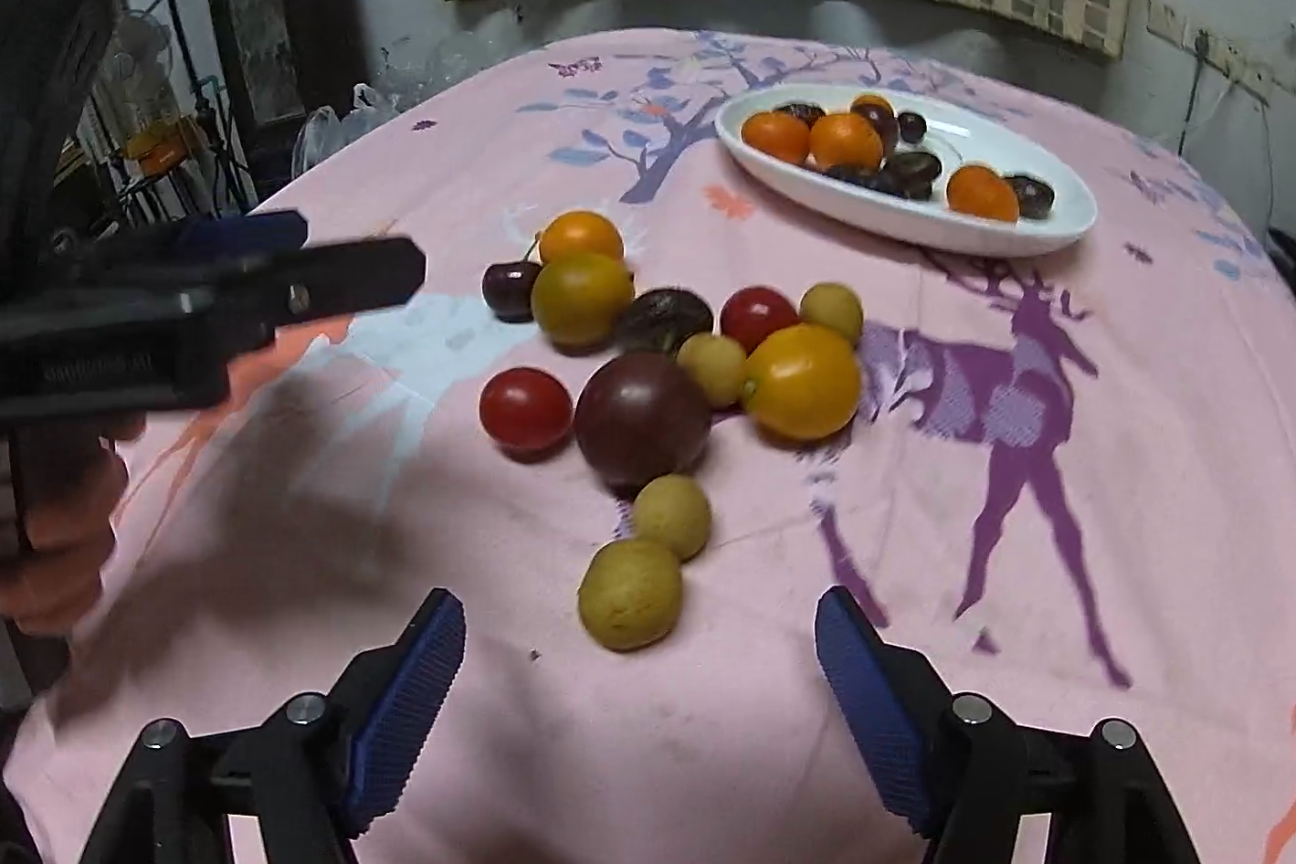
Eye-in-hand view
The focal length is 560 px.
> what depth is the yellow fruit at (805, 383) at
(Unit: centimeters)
about 16.5cm
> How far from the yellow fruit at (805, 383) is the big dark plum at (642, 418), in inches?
about 2.0in
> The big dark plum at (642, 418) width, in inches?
about 1.6in
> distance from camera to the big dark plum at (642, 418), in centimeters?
about 15.5cm
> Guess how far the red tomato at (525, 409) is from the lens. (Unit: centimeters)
about 17.6cm
